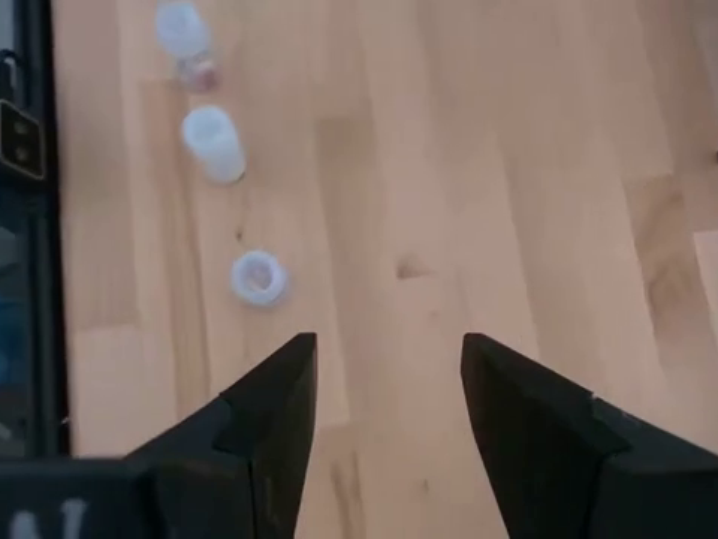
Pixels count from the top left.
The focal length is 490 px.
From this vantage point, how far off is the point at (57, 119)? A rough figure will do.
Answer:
~0.36 m
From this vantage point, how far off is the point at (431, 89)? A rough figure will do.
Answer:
~0.38 m
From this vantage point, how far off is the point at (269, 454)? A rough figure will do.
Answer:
~0.06 m
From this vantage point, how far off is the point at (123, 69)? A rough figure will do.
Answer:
~0.37 m
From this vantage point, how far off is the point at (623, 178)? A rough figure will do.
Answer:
~0.39 m
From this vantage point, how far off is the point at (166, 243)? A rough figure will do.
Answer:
~0.35 m
